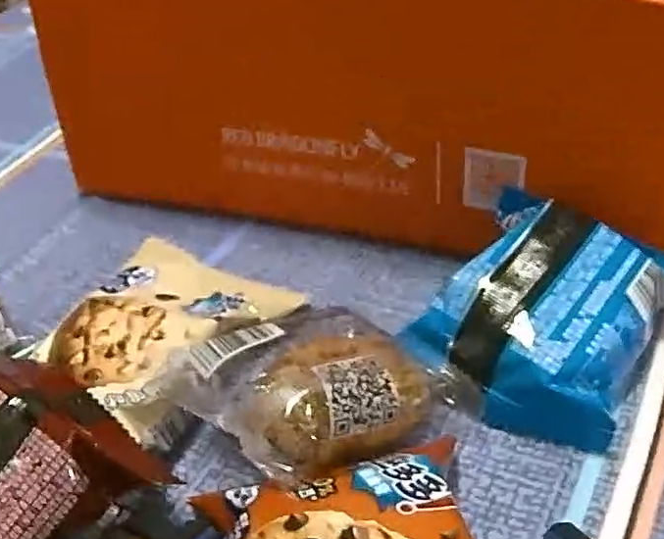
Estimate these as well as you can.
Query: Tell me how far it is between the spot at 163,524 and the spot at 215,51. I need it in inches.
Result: 6.0 in
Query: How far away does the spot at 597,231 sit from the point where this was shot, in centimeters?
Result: 21.0 cm
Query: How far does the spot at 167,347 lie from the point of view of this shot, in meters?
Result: 0.202 m
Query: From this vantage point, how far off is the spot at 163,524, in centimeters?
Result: 17.6 cm
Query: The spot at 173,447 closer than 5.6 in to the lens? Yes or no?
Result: no
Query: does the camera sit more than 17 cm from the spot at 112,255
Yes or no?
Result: yes
